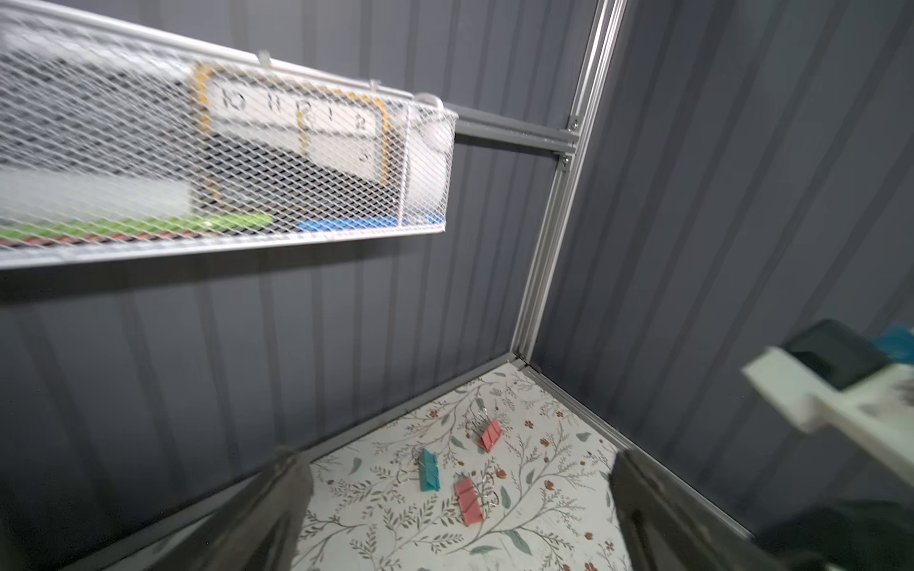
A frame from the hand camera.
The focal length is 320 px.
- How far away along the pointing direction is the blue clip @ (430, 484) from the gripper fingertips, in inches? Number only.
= 8.6
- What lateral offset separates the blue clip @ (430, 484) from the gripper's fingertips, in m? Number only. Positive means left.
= +0.037
